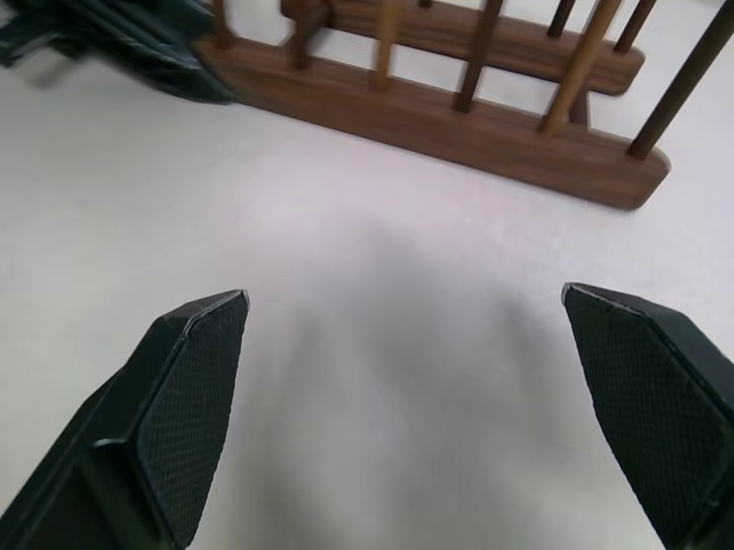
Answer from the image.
Tell me which of the spot at pixel (273, 112) and the spot at pixel (319, 272) sits nearer to the lens.
the spot at pixel (319, 272)
Camera distance of the spot at pixel (398, 250)?
153 millimeters
Let me know the depth of the spot at pixel (536, 169).
173 millimeters
Next, the distance between the spot at pixel (593, 250) and the spot at pixel (280, 276).
110 millimeters
Let me know the depth of the spot at pixel (593, 250).
160 millimeters
Is the gap between the camera and the spot at pixel (280, 128) smaller than 300 millimeters?
yes
Under 300 millimeters from the camera, the spot at pixel (280, 276)?
yes
